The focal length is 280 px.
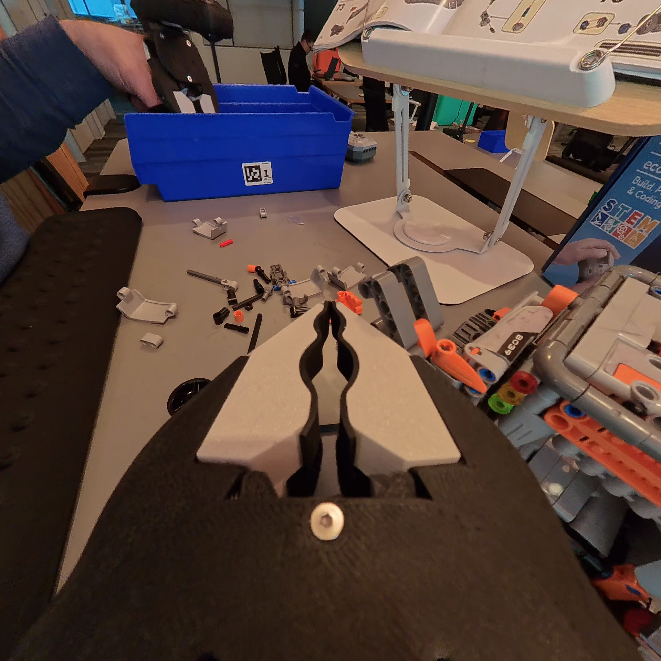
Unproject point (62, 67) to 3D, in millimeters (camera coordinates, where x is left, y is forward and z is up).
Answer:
(319, 330, 312)

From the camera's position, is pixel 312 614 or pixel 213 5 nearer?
pixel 312 614

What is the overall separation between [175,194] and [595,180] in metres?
2.61

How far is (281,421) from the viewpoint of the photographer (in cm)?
7.2

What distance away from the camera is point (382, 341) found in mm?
103

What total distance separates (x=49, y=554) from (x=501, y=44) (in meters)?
0.39

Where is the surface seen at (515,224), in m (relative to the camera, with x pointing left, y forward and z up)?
(-0.282, 0.422, 0.161)

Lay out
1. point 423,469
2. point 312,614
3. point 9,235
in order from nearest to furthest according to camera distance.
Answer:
1. point 312,614
2. point 423,469
3. point 9,235

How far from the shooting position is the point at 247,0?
15.371 feet

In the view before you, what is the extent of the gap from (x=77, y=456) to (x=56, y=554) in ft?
0.15

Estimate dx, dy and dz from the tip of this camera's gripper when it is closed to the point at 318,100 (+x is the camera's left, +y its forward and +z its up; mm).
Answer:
(22, 333, 388)

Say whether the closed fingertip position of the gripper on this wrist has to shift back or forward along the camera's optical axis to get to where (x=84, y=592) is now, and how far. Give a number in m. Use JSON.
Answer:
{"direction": "back", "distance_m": 0.108}

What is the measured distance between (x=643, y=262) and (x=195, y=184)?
49.5 cm

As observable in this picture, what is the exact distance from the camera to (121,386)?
0.20 meters

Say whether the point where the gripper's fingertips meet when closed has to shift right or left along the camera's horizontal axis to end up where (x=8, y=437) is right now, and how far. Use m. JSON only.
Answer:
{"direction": "left", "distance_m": 0.179}

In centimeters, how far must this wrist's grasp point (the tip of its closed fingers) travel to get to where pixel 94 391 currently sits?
17.5

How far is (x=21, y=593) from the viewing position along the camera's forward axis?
0.391ft

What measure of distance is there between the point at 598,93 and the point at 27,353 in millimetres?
404

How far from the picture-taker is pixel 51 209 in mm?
543

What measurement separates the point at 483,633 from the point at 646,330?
4.48 inches

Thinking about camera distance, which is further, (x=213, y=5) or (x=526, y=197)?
(x=526, y=197)

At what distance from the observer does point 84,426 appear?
173 millimetres

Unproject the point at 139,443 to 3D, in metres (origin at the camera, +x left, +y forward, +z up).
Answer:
(0.121, 0.176, -0.072)

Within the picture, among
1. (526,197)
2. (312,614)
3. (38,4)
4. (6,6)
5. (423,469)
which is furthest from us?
(38,4)

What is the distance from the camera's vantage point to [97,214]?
32.1 cm

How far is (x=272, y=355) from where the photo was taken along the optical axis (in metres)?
0.10

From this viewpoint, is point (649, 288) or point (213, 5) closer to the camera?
point (649, 288)
